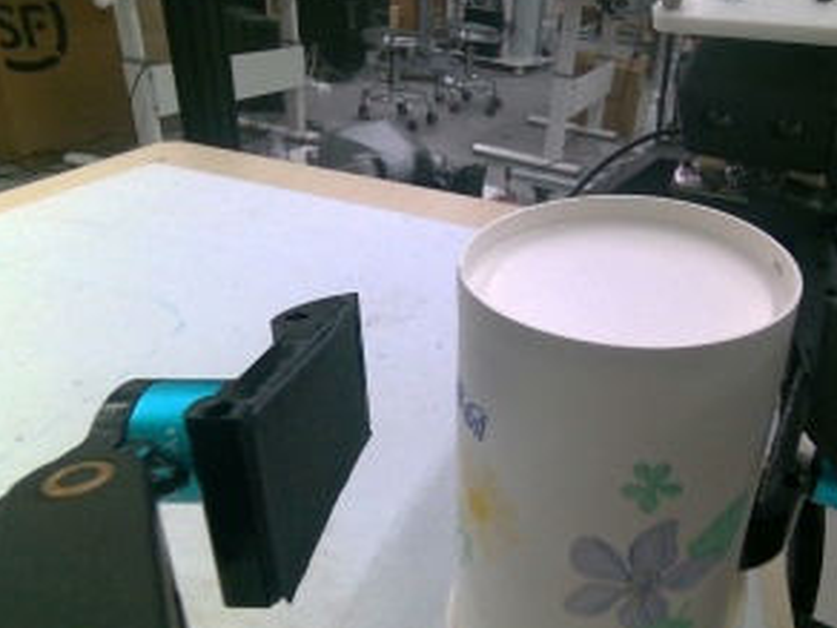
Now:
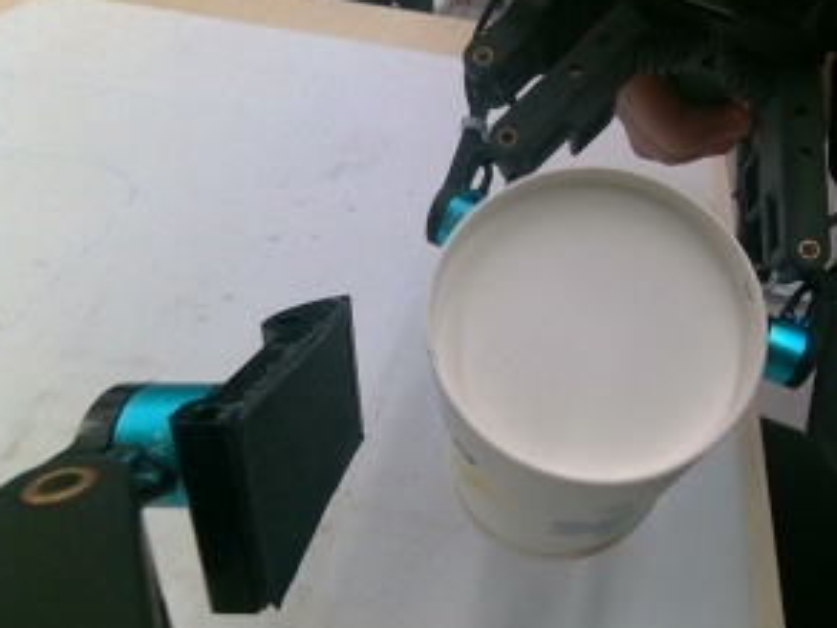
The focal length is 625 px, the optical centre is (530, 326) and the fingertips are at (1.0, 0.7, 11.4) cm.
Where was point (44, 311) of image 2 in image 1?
[68, 427]
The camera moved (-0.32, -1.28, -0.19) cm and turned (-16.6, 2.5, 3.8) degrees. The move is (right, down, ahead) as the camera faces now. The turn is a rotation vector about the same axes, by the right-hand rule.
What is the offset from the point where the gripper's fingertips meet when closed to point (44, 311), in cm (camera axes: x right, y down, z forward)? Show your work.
Same point in image 1: (68, 427)
Lens distortion: small, but the point shifts too little to triangulate reliably
Depth ~ 26.0 cm
Right of the camera ~ -20.5 cm
Down from the camera ~ -0.6 cm
From the fingertips = (right, down, depth) - fingertips = (-20.5, -0.6, 26.0) - (1.0, 0.7, 11.4) = (-21.5, -1.3, 14.6) cm
Between the fingers? no
